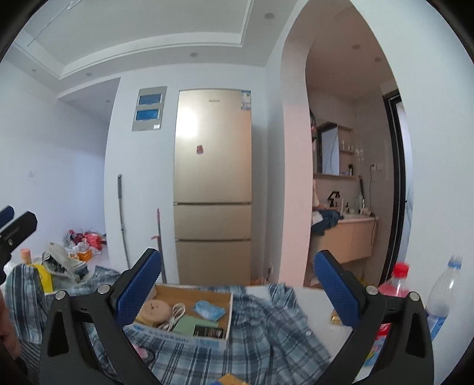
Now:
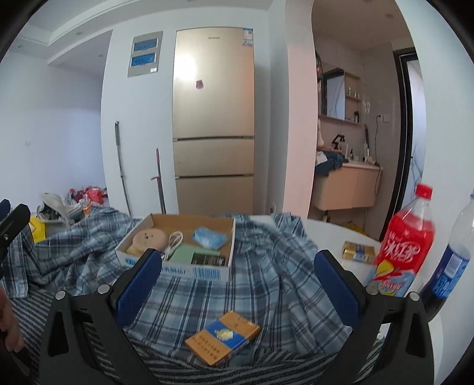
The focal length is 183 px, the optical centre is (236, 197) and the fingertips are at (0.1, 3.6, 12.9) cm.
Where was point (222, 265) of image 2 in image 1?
[220, 337]
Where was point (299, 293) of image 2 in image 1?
[287, 359]
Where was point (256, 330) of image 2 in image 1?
out of view
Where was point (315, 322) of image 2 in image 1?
[299, 381]
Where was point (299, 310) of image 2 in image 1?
[285, 372]
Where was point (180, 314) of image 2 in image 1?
[185, 374]
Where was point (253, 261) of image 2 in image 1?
[247, 333]
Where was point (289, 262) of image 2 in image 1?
[279, 333]
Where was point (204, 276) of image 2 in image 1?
[205, 345]
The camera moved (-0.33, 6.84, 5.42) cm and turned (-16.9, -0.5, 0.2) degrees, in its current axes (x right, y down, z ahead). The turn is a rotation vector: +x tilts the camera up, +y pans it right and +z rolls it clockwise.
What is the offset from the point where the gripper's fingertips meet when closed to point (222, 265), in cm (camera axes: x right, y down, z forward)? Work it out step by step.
Same point in image 1: (220, 337)
Lens distortion: too large to triangulate
Estimated depth ≈ 32.1 cm
Right of the camera ≈ -2.5 cm
Down from the camera ≈ 12.5 cm
Offset = (right, down, depth) − fingertips = (-2.5, 12.5, 32.1) − (0.1, 3.6, 12.9) = (-2.6, 8.9, 19.2) cm
Would the fingertips close on that exact spot? no
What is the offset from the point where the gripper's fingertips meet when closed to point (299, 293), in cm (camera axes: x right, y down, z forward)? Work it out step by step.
Same point in image 1: (287, 359)
Lens distortion: too large to triangulate
Estimated depth ≈ 25.3 cm
Right of the camera ≈ 10.3 cm
Down from the camera ≈ 15.5 cm
Offset = (right, down, depth) − fingertips = (10.3, 15.5, 25.3) − (0.1, 3.6, 12.9) = (10.2, 11.9, 12.4) cm
Would the fingertips close on that exact spot? no
